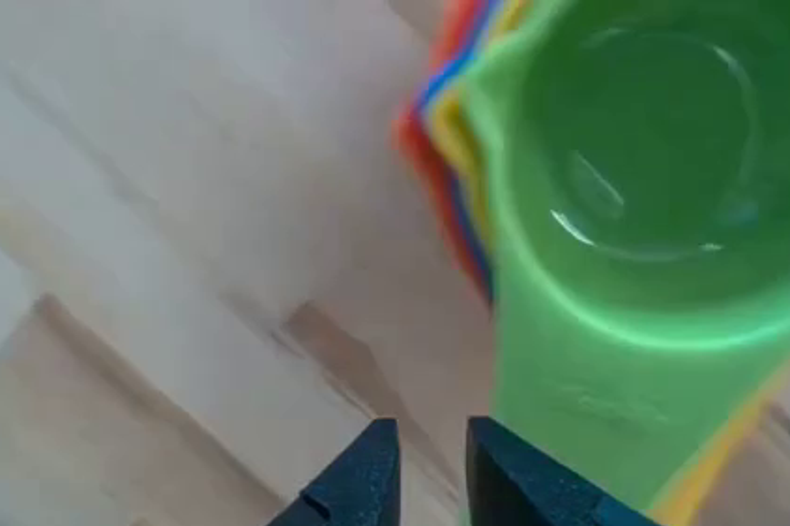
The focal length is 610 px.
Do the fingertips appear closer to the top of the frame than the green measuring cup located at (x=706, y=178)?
No

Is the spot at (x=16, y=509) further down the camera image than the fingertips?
Yes

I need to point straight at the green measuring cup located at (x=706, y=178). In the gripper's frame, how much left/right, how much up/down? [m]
Right: 0.067 m and up: 0.041 m

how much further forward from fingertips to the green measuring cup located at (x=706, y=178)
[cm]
5.3 cm

